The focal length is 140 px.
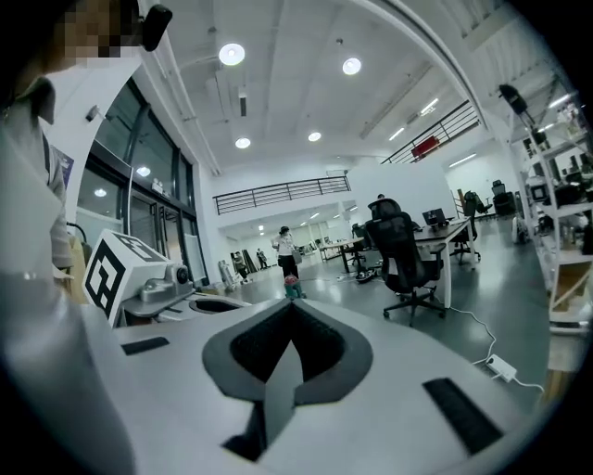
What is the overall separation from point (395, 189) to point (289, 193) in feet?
13.57

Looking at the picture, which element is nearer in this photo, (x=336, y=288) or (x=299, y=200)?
(x=336, y=288)

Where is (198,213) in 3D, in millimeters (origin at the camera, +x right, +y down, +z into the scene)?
(-2974, -593, 3972)

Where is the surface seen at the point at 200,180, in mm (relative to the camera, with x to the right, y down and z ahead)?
(-3112, -1769, 4120)

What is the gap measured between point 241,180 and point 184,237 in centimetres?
368.4

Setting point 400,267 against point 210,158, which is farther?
point 210,158

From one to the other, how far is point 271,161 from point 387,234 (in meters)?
6.34

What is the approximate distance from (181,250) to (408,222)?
4.04 meters

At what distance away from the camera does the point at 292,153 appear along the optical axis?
6.34 meters

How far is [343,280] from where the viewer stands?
2915 mm

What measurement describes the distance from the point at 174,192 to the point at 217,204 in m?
2.35

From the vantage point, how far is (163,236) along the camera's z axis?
87.82 inches

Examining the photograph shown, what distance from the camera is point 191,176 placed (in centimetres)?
404.0

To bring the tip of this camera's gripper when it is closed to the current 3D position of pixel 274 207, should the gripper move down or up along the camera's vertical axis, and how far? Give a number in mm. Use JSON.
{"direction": "up", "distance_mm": 1101}

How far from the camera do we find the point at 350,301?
192.7cm

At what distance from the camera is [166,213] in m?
2.44

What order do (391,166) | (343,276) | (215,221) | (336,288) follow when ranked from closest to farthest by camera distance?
(336,288), (343,276), (391,166), (215,221)

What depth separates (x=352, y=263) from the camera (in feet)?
13.26

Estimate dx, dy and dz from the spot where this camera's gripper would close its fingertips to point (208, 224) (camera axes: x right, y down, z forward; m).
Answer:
(-2.767, -0.331, 4.115)

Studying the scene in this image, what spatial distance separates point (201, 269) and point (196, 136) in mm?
4105

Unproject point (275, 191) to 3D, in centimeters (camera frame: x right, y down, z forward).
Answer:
(-71.6, -177.4, 592.0)

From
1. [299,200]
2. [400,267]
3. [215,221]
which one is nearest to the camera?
[400,267]

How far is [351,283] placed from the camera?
8.578ft

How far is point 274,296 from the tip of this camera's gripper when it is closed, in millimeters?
3349

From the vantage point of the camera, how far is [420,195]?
3403 mm

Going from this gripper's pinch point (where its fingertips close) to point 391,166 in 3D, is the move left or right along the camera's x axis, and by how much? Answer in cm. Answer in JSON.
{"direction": "right", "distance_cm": 352.4}

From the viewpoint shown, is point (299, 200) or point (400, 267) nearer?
point (400, 267)
